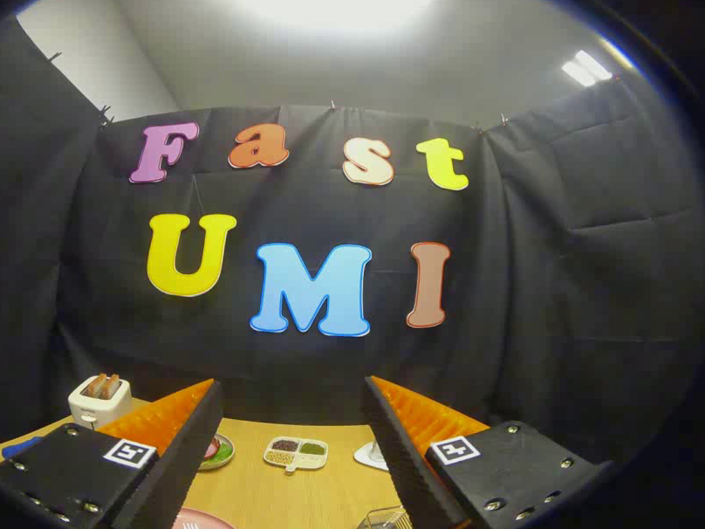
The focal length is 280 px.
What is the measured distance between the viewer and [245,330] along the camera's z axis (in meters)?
0.71

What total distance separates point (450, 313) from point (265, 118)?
3.359 feet

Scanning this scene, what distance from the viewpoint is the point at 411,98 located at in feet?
4.03

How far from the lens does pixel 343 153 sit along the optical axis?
2.929ft

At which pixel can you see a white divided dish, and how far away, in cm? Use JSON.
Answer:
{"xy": [297, 453], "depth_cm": 53.8}

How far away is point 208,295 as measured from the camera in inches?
27.48

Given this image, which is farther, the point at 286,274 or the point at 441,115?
the point at 441,115

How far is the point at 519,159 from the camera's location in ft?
3.05

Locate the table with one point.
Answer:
[288, 504]

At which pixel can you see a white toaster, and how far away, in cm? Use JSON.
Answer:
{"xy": [100, 408], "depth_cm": 29.2}

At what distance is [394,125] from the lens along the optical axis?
38.95 inches

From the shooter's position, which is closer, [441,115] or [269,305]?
[269,305]

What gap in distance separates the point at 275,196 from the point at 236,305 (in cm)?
38.7

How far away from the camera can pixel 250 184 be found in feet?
2.59

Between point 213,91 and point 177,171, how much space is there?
0.77m

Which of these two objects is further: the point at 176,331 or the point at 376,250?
the point at 376,250

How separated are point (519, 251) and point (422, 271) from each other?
0.40 m

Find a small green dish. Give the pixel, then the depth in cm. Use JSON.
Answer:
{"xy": [222, 454], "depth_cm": 44.3}

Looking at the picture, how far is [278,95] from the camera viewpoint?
1167mm

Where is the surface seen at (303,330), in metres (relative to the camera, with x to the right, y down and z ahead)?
(-0.132, 0.210, 0.751)

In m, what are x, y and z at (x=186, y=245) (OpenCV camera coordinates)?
(-0.474, -0.064, 0.708)
